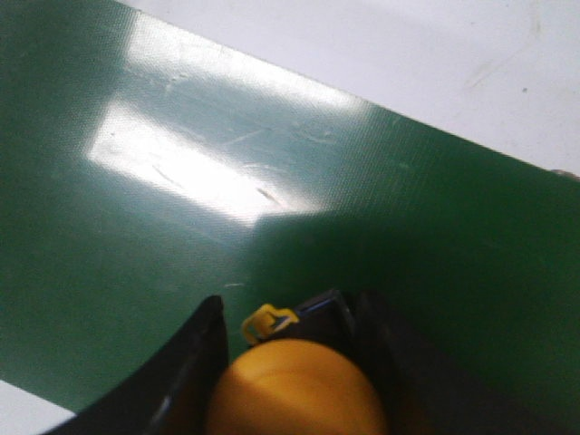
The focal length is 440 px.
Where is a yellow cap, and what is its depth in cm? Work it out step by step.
Pixel: (288, 387)
Edges: (217, 386), (372, 386)
Apparent size = 372 - 217 = 155 px
Real size ≈ 3.1 cm
Depth = focal length * real size / apparent size = 440 * 3.1 / 155 = 8.8 cm
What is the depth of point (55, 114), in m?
0.164
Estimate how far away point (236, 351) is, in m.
0.156
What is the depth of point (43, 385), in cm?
15.8
